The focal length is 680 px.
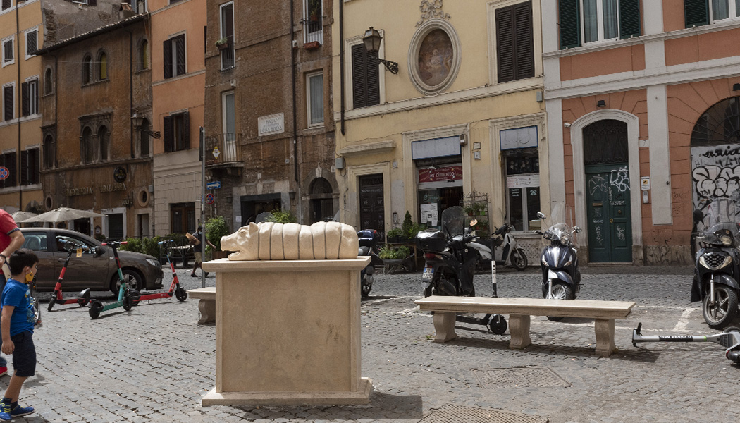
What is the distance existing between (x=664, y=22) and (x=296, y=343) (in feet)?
46.4

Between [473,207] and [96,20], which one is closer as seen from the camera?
[473,207]

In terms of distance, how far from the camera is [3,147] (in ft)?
128

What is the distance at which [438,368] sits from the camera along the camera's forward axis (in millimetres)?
5852

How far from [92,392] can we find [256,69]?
20640 mm

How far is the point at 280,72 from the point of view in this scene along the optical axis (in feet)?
78.5

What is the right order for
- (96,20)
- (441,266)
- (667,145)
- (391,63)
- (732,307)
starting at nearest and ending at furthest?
(732,307) → (441,266) → (667,145) → (391,63) → (96,20)

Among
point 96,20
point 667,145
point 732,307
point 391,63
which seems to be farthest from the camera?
point 96,20

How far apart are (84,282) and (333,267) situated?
31.7ft

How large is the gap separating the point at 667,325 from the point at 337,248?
4.81m

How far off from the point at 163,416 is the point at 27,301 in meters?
1.31

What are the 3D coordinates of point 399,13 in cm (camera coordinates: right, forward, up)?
(90, 2062, 597)

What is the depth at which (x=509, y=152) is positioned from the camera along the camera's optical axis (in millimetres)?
18266

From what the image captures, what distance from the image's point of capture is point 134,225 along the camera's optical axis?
3047cm

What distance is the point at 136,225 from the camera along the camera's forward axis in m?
30.4

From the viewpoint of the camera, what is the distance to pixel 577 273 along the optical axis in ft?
27.7

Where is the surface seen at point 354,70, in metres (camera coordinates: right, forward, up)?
(-0.49, 21.88, 4.52)

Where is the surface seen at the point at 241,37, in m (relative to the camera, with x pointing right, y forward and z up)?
(-4.78, 25.39, 6.48)

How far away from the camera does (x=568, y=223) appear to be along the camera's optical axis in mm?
9203

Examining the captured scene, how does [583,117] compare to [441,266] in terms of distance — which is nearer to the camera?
[441,266]

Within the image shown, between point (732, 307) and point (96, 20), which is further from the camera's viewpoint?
point (96, 20)

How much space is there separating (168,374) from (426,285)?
3.96 m

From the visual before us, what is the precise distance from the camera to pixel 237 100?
83.8ft
